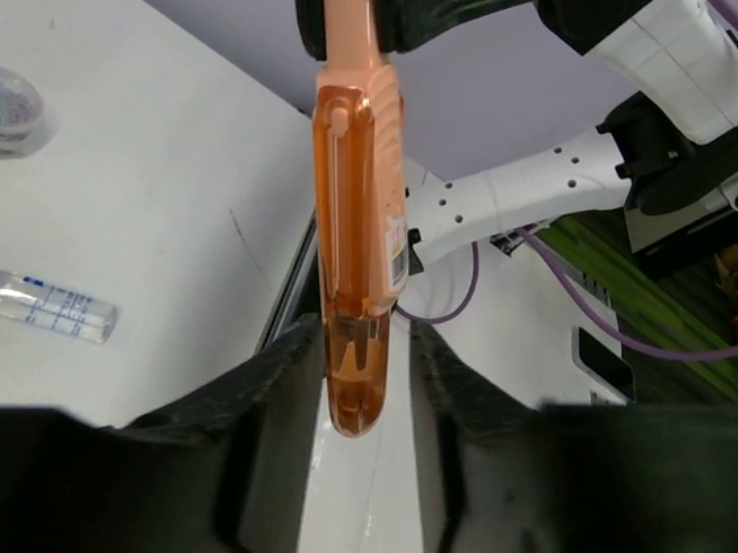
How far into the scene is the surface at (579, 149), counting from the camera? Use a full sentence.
The estimated depth of the surface at (579, 149) from the camera is 43.4 cm.

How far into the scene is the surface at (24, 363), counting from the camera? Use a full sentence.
The estimated depth of the surface at (24, 363) from the camera is 38.8 cm.

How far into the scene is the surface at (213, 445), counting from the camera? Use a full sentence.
The estimated depth of the surface at (213, 445) from the camera is 5.8 cm.

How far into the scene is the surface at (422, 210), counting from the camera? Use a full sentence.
The estimated depth of the surface at (422, 210) from the camera is 46.1 cm.

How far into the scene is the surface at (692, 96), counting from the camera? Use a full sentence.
The estimated depth of the surface at (692, 96) from the camera is 33.2 cm.

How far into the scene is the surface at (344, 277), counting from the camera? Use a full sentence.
The estimated depth of the surface at (344, 277) from the camera is 10.2 cm.

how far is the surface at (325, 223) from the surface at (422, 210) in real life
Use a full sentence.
The 3D distance between the surface at (422, 210) and the surface at (325, 223) comes to 36.9 cm.

